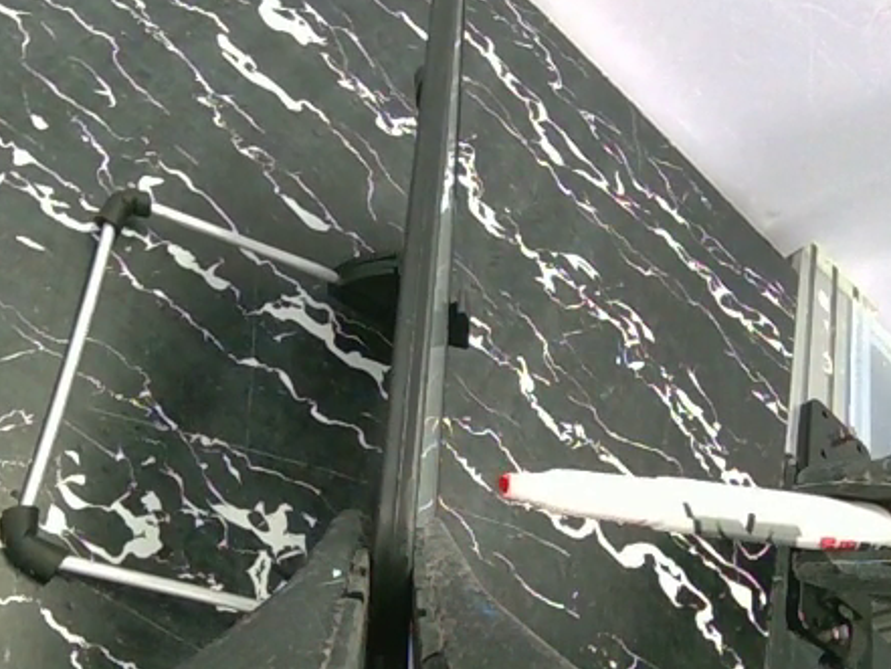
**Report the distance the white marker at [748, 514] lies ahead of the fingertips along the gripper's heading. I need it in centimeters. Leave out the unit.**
0.7

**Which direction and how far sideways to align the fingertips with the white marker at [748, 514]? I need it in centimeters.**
right by 6.5

